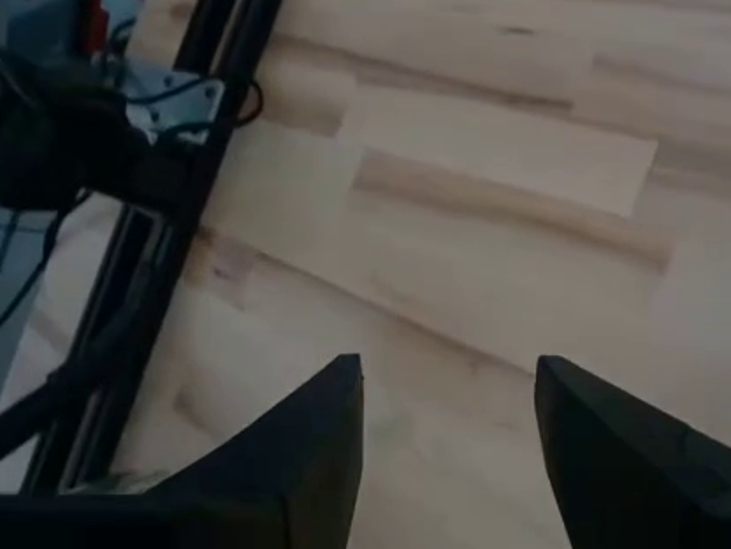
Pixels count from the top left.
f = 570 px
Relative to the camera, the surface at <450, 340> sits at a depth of 328 mm.
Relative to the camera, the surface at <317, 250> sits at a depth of 392 mm.
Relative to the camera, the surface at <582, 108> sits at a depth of 308 mm.
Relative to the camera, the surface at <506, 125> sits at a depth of 331 mm.
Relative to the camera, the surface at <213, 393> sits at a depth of 422 mm.
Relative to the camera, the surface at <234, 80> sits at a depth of 449 mm.
